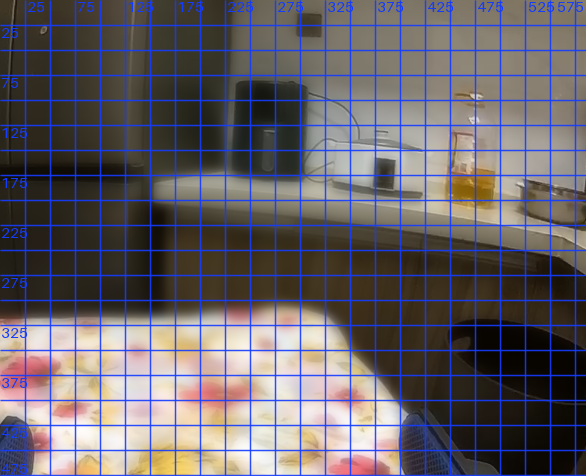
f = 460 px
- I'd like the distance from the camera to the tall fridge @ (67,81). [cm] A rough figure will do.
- About 91cm
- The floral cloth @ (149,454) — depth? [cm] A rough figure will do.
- About 33cm
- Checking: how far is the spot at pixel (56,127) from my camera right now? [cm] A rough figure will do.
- About 94cm
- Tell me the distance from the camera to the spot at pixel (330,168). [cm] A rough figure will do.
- About 145cm
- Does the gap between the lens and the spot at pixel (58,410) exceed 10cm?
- Yes
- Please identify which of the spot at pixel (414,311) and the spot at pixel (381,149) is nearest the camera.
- The spot at pixel (414,311)
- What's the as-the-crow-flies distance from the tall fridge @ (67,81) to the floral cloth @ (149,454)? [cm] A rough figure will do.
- About 89cm
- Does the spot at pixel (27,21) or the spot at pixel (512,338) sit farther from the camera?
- The spot at pixel (27,21)
